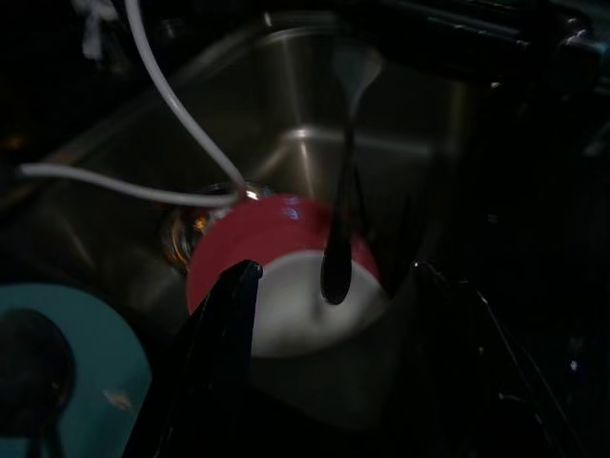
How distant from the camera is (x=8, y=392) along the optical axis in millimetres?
187

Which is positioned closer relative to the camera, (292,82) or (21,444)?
(21,444)

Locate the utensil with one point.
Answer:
(340, 205)

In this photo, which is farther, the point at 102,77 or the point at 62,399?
the point at 102,77

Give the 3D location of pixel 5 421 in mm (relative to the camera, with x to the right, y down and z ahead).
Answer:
(-140, 92, 178)

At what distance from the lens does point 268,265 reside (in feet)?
1.33

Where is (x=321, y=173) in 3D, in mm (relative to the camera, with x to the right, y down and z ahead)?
(25, -87, 657)

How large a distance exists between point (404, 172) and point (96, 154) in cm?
40.9

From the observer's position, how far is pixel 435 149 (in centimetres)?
57.0

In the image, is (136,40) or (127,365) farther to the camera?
(136,40)

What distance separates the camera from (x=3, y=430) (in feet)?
0.58

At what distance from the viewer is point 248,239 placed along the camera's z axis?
427mm

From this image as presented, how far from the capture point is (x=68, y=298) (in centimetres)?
22.5

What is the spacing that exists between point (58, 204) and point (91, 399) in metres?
0.26

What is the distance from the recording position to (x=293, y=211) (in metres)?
0.44

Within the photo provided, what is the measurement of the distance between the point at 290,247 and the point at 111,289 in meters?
0.20

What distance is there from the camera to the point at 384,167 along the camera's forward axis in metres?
0.59

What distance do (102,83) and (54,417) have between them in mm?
406
